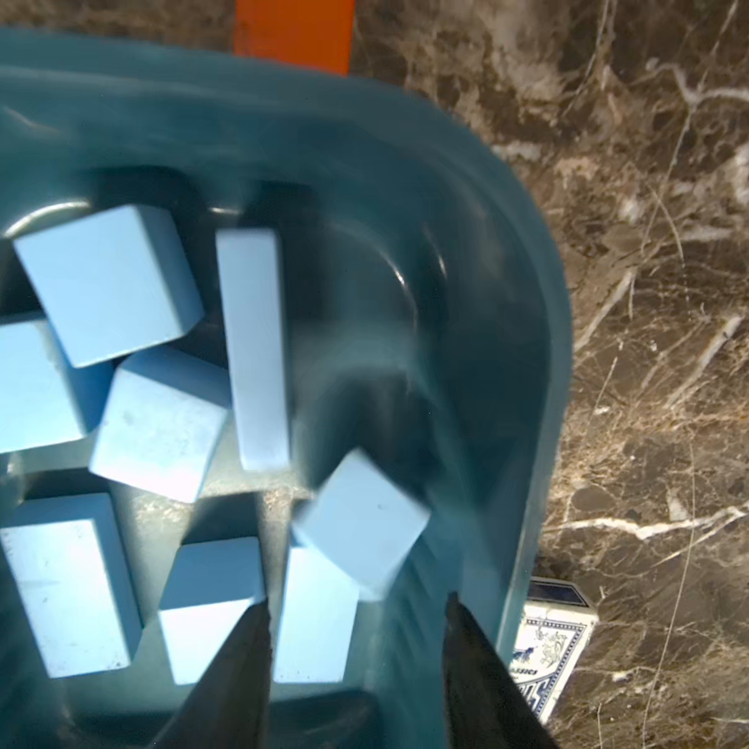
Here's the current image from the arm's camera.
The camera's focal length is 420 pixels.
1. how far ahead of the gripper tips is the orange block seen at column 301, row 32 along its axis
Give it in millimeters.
70 millimeters
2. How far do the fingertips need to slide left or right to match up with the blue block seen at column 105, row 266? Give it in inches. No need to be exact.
left by 2 inches
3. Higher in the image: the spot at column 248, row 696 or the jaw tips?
the jaw tips
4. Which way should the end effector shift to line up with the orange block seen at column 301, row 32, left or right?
left
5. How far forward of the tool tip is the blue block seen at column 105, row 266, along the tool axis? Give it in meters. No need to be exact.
0.04 meters
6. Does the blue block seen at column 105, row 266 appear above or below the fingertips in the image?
above
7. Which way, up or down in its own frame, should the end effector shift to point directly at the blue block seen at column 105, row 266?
up
